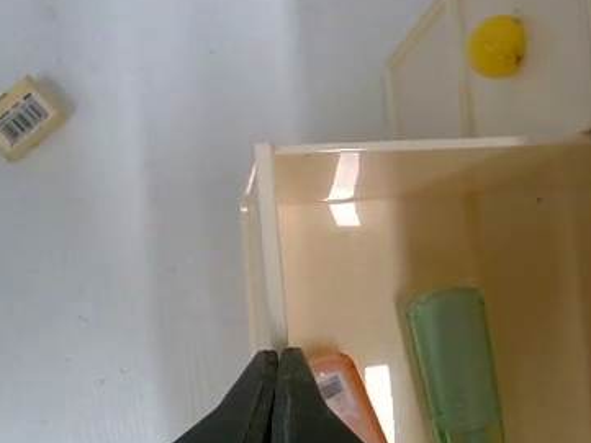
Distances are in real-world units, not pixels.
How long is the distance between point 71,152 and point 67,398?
0.363 ft

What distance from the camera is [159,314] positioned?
29.5 cm

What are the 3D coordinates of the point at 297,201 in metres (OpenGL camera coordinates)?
(0.001, 0.006, -0.220)

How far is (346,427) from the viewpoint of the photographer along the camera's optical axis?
0.095 metres

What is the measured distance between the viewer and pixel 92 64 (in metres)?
0.305

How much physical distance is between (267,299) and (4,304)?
181mm

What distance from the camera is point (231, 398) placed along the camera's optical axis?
11.0cm

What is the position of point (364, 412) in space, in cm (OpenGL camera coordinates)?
(2.3, -6.5, -21.6)

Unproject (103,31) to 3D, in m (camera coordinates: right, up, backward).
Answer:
(-0.088, 0.087, -0.308)

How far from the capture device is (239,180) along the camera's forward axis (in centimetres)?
31.0

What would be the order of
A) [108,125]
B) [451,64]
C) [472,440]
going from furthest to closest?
[108,125] > [451,64] > [472,440]

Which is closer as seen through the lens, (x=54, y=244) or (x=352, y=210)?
(x=352, y=210)

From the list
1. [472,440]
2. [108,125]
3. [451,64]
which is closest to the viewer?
[472,440]

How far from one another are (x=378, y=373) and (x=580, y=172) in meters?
0.094

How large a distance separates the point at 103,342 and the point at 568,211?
0.201 meters

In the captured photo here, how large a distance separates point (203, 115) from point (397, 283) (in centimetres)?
13.5

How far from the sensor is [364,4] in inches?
13.12

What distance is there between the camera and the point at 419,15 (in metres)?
0.338

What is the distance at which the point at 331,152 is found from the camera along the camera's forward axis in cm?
17.1

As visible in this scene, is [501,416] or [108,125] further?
[108,125]

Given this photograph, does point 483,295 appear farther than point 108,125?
No

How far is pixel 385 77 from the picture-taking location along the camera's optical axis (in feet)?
1.075
